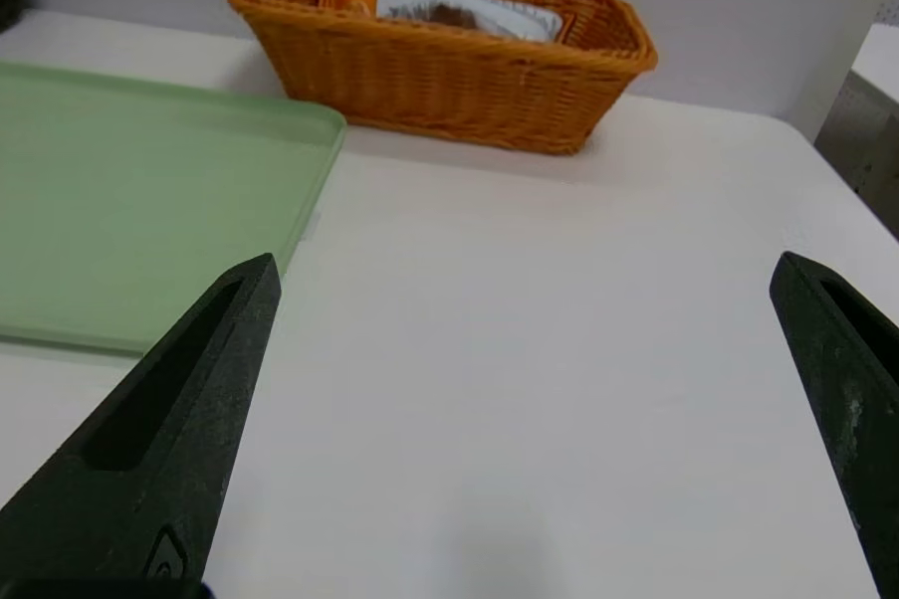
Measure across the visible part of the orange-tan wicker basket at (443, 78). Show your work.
True span ≈ 26.2 cm
Opposite edges: (234, 11), (627, 87)
Span in the image = √((627 − 234)² + (87 − 11)²) = 400 px
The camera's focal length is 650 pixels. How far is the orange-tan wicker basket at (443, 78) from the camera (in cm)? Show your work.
Depth = focal length × true span ÷ span in the image = 650 × 26.2 ÷ 400 = 42.6 cm
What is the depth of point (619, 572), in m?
0.23
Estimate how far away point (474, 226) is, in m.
0.40
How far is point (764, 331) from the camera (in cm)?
35.0
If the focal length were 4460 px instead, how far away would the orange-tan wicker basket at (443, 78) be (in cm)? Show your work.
Depth = focal length × true span ÷ span in the image = 4460 × 26.2 ÷ 400 = 292.1 cm
